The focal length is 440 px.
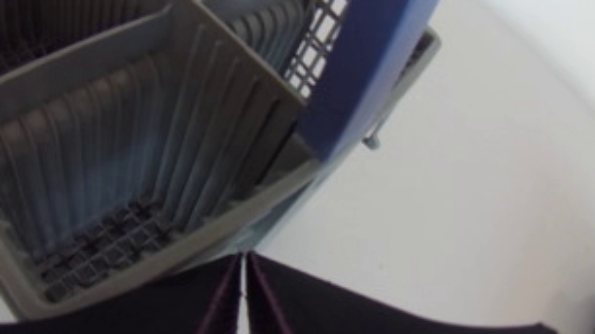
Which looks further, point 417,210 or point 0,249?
point 417,210

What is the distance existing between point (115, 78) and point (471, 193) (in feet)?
0.834

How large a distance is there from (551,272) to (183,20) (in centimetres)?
30.7

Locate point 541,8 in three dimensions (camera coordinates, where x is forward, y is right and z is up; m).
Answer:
(0.471, 0.313, 0.193)

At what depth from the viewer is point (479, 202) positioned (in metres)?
0.294

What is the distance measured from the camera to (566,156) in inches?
15.19

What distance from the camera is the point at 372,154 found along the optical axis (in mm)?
277

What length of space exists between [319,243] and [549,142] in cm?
28.9

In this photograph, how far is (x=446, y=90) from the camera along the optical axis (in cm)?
35.2

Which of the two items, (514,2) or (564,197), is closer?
(564,197)

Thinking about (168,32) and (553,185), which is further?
(553,185)

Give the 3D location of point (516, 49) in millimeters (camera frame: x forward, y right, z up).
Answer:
(467, 263, 135)

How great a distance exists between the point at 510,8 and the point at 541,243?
33.5cm

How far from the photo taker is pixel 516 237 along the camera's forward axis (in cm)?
29.2

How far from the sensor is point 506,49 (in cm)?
45.5

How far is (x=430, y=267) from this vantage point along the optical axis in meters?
0.248

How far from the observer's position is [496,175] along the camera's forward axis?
1.047ft
